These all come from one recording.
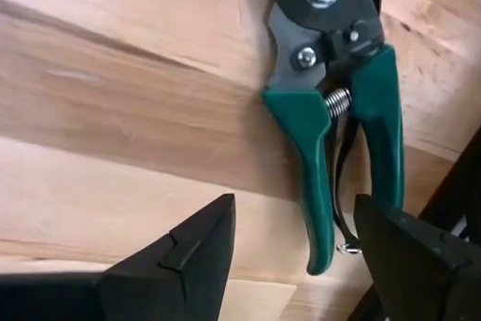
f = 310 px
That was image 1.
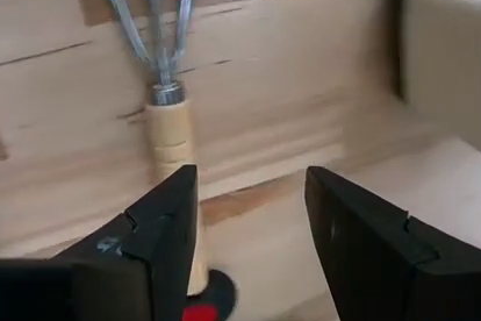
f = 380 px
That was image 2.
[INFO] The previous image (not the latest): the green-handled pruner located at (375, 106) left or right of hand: right
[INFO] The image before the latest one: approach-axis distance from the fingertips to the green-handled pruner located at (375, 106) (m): 0.021
